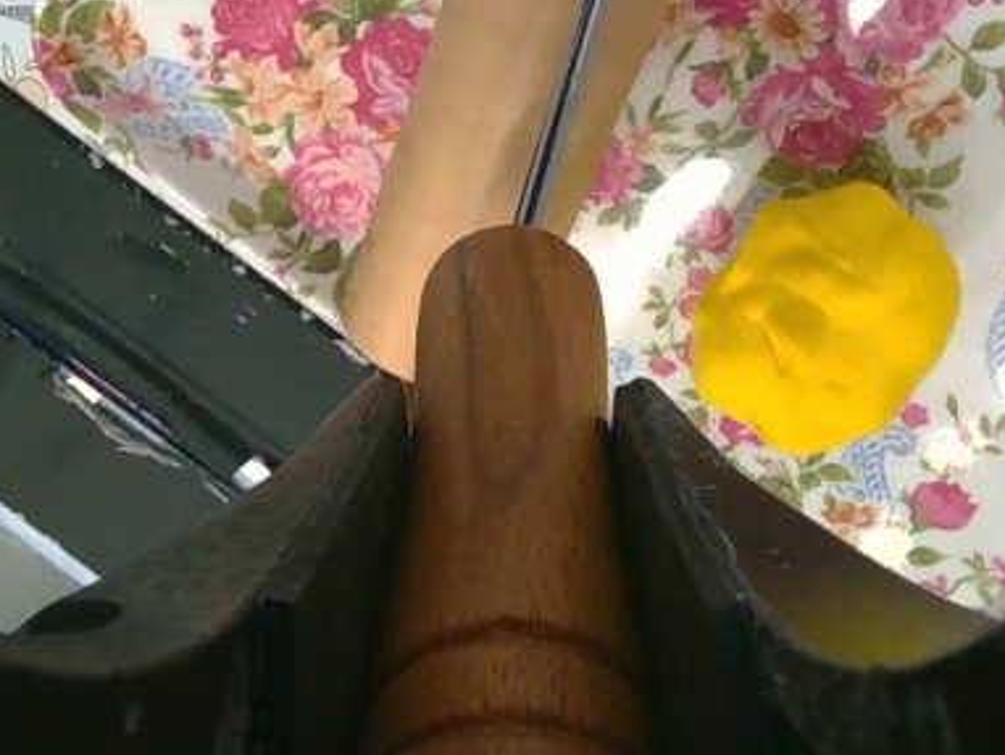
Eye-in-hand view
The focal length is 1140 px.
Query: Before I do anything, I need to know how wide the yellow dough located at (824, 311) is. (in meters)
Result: I'd estimate 0.046 meters.
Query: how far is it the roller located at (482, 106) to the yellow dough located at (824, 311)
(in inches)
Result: approx 3.1 inches
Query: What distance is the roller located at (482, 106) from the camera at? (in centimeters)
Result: It's 20.7 centimeters away.
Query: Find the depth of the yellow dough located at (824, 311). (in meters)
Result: The yellow dough located at (824, 311) sits about 0.226 meters away.
